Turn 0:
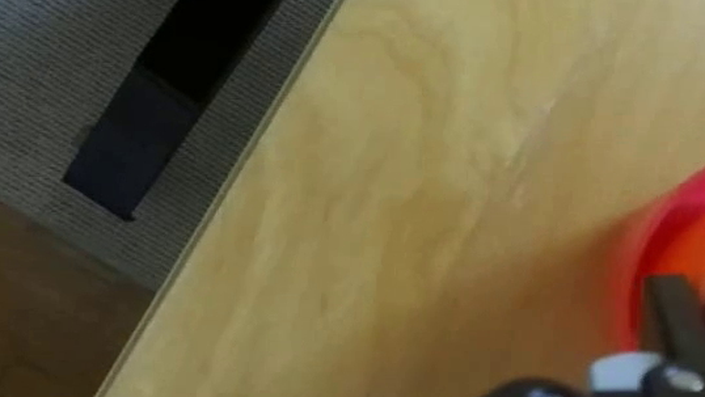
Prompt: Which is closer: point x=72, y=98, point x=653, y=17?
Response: Point x=653, y=17

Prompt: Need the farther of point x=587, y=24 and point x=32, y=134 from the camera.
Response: Point x=32, y=134

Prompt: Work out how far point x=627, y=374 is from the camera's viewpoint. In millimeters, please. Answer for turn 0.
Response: About 131 millimeters

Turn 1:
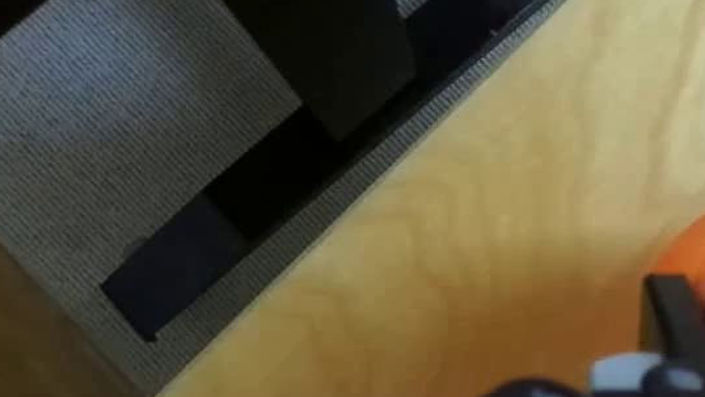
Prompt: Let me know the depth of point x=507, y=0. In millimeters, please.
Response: About 980 millimeters

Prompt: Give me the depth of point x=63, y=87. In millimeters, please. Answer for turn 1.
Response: About 1134 millimeters

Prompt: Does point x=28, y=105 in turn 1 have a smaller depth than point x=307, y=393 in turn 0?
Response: No

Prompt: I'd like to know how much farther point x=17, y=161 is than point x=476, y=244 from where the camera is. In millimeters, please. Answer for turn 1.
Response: About 867 millimeters

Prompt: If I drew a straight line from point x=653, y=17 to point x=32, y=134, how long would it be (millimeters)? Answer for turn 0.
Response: About 916 millimeters

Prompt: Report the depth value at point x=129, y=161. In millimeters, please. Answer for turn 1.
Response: About 1108 millimeters

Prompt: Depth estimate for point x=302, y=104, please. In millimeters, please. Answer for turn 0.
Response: About 287 millimeters

